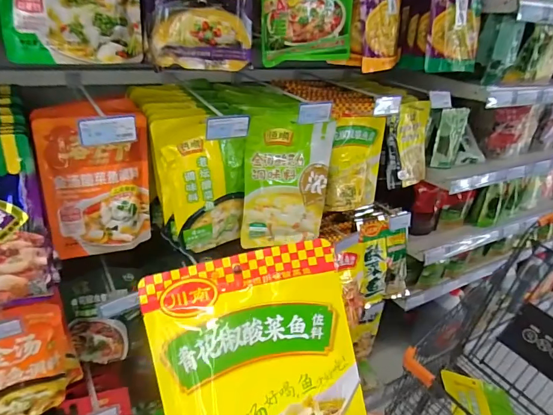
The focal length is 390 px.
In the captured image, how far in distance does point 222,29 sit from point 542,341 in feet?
4.18

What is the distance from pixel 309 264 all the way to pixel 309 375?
0.10 meters

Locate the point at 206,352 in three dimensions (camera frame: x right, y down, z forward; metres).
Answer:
(-0.063, 0.130, 0.350)

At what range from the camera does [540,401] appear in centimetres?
119.6

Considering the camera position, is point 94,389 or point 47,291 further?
point 94,389

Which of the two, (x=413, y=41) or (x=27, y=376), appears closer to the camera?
(x=27, y=376)

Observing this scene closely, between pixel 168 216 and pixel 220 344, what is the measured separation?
0.51m

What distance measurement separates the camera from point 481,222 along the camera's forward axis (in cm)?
141.7

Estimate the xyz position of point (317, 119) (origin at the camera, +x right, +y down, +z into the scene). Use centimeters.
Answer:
(8.2, -17.5, 77.5)

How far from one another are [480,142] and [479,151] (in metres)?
0.03

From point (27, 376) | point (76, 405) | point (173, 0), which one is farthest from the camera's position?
point (76, 405)

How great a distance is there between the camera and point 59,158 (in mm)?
680

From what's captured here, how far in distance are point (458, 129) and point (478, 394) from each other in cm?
79.0

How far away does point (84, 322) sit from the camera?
92.6cm

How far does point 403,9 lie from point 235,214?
0.61 m

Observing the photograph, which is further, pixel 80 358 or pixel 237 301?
pixel 80 358

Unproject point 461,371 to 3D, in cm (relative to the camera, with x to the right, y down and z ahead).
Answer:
(63.8, 56.5, 134.8)

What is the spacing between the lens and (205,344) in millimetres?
352

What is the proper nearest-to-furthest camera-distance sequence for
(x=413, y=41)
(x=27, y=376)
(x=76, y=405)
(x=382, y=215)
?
(x=27, y=376) < (x=413, y=41) < (x=76, y=405) < (x=382, y=215)

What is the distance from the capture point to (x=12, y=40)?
51.2 centimetres

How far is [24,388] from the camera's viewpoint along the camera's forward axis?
2.666 ft

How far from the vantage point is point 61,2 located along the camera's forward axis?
0.53m

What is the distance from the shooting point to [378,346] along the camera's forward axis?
1735 mm
